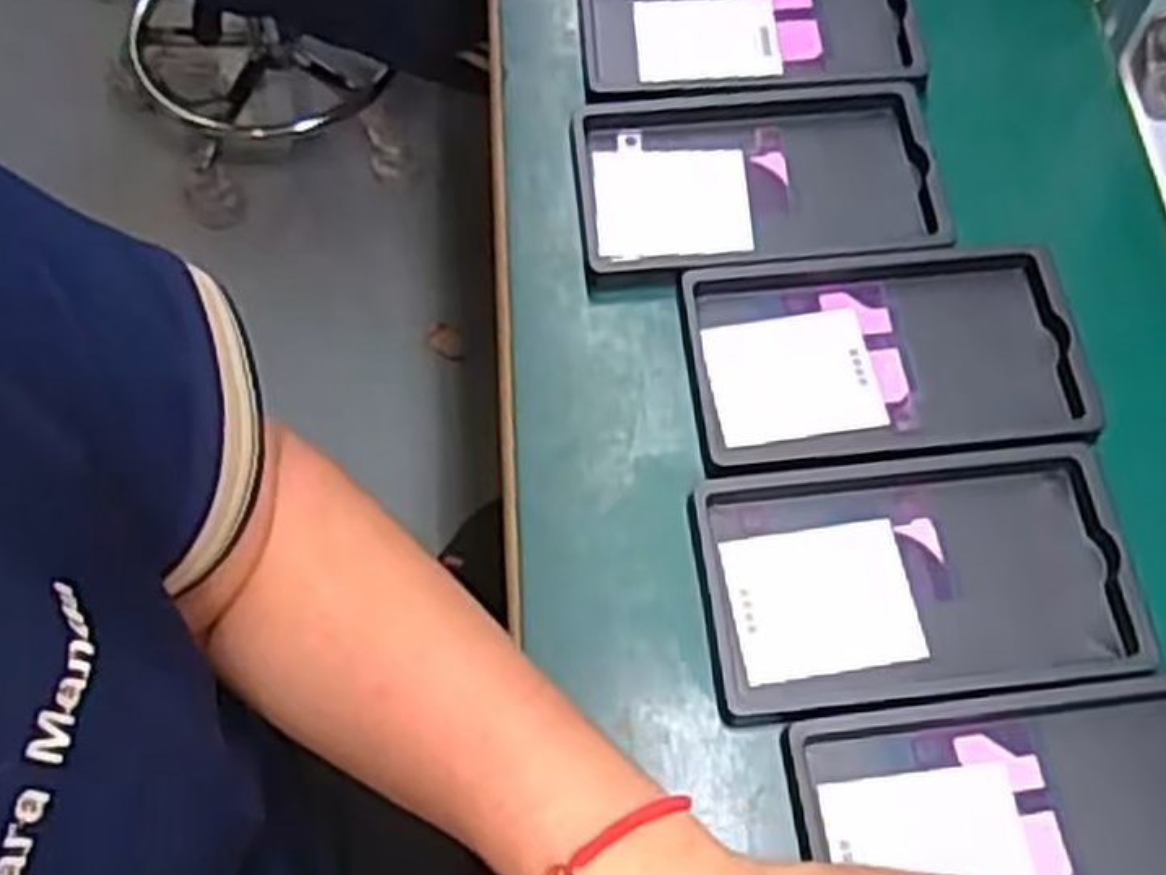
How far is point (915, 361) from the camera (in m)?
0.505
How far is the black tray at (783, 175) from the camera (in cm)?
55.2
